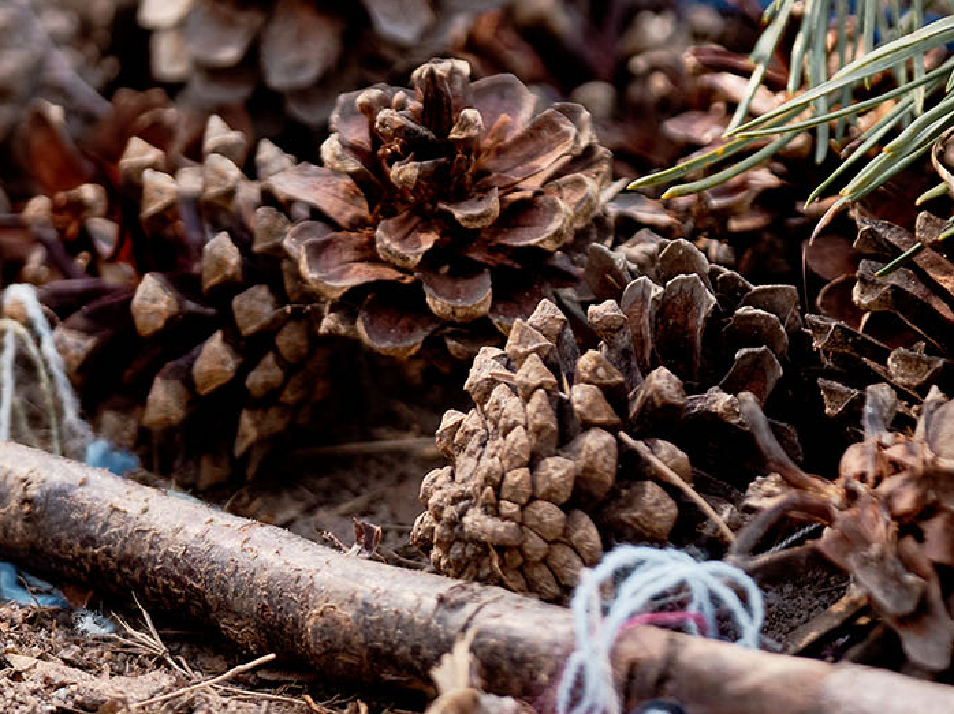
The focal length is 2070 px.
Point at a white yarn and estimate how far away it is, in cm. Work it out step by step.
Pixel: (633, 600)
Opposite edges: (556, 694), (730, 565)
Size in pixels = √((730 − 556)² + (694 − 565)²) = 217 px
Real size ≈ 2.3 cm
Depth = focal length × real size / size in pixels = 2070 × 2.3 / 217 = 21.9 cm
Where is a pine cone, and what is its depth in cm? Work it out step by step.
Pixel: (176, 283)
Opposite edges: (103, 126), (260, 460)
Size in pixels = √((260 − 103)² + (460 − 126)²) = 369 px
Real size ≈ 5.1 cm
Depth = focal length × real size / size in pixels = 2070 × 5.1 / 369 = 28.6 cm
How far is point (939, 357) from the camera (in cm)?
24.9
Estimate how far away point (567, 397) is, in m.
0.240
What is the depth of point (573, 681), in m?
0.222
